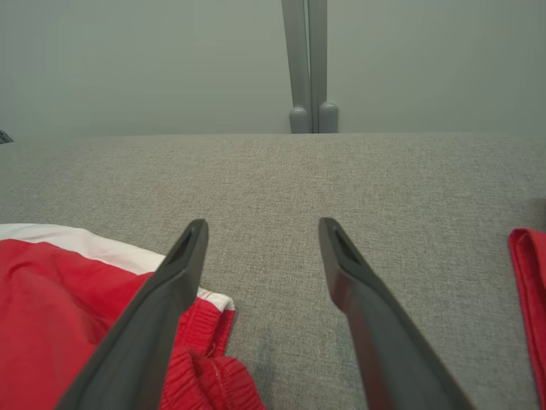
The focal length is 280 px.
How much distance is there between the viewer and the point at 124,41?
482mm

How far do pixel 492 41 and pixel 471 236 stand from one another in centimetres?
39.2

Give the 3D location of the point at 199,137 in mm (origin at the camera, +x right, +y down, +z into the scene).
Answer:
(-86, -80, 325)

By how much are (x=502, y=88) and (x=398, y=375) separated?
1.919ft

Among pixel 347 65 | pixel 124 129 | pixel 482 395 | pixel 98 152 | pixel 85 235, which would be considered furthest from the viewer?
pixel 124 129

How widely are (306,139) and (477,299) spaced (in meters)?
0.199

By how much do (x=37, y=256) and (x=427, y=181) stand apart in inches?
12.27

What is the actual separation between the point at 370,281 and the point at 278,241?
5.22 inches

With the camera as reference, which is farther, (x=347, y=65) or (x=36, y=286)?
(x=347, y=65)

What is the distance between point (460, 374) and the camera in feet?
0.479

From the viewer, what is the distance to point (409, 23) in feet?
1.363

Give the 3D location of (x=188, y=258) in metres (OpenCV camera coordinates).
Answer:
(-0.026, 0.017, 0.085)

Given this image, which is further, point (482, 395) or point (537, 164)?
point (537, 164)

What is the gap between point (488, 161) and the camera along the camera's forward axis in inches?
9.81

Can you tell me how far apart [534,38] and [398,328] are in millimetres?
555

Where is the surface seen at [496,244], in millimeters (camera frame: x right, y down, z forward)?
(148, 26, 193)

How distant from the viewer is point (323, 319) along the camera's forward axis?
0.172m

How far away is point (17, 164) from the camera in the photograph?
0.342 metres

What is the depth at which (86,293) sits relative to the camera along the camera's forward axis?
0.589 ft

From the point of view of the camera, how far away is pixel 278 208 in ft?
0.766

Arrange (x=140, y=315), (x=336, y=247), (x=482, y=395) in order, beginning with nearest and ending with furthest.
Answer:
(x=140, y=315), (x=336, y=247), (x=482, y=395)

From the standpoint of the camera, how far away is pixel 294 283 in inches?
7.40

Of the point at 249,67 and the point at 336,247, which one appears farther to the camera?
the point at 249,67
